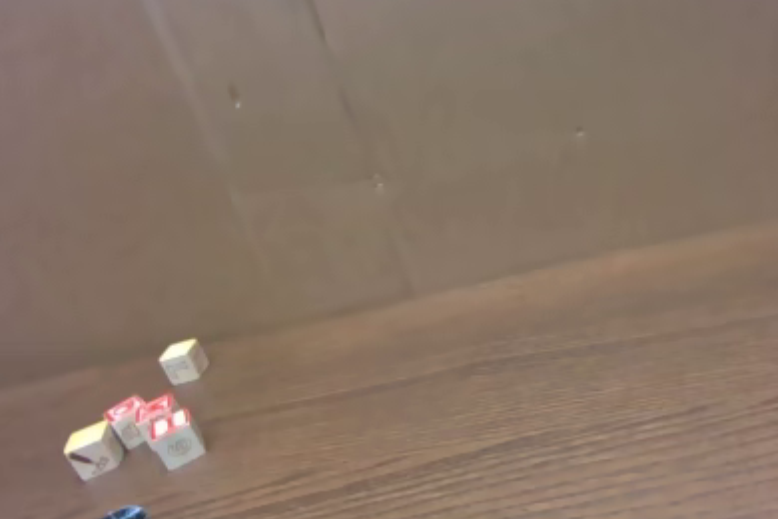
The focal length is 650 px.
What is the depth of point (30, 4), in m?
0.572
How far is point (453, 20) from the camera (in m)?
0.536
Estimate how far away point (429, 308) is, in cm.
62.4
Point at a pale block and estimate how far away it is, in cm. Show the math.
Pixel: (96, 452)
Edges: (80, 430), (107, 470)
Size in pixels = √((107 - 80)² + (470 - 430)²) = 48 px
Real size ≈ 3.8 cm
Distance = focal length · real size / size in pixels = 650 · 3.8 / 48 = 51.5 cm
